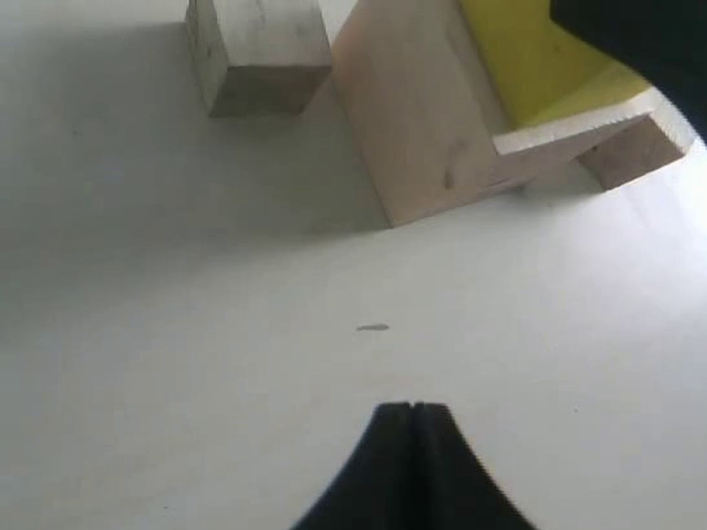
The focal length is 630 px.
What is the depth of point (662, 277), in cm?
33.6
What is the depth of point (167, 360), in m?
0.217
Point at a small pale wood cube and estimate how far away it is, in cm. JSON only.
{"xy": [260, 51], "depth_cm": 21.5}
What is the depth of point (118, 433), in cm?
20.6
